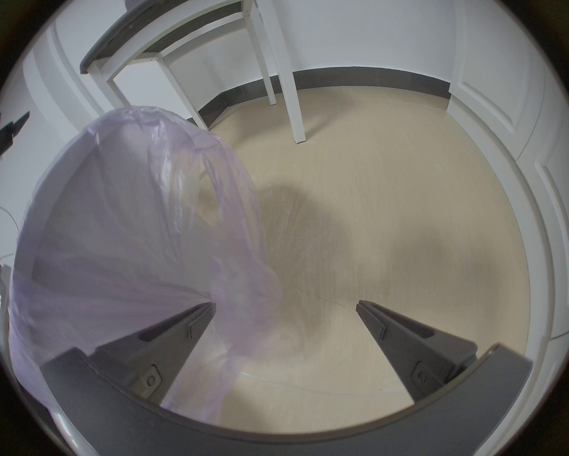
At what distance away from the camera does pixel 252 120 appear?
51.2 centimetres

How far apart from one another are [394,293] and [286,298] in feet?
0.506

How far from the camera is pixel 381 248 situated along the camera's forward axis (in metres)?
0.208

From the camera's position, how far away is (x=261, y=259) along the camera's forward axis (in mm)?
247

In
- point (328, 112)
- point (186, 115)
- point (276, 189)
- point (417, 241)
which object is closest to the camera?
point (417, 241)

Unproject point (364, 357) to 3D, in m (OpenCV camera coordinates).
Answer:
(0.105, 0.169, 0.148)

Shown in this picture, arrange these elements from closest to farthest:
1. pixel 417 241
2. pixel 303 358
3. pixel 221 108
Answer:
pixel 303 358 → pixel 417 241 → pixel 221 108

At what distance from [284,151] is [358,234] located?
0.897 ft

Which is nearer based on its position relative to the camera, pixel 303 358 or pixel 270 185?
pixel 303 358

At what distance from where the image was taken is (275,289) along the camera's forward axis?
0.713 ft

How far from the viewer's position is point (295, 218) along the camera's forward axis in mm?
268

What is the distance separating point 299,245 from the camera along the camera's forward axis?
24.4 cm

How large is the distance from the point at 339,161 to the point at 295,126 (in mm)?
139

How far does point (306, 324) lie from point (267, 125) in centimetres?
55.6

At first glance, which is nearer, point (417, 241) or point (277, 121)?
point (417, 241)

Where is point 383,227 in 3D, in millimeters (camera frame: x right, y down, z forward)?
(161, -1, 221)

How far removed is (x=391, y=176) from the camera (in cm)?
25.9

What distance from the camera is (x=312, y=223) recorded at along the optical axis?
255mm

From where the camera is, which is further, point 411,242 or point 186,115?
point 186,115

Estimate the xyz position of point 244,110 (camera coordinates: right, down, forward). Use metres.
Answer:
(-0.181, -0.545, 0.596)

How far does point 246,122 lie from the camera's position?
0.517m

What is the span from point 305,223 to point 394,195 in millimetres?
176

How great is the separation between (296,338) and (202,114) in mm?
867
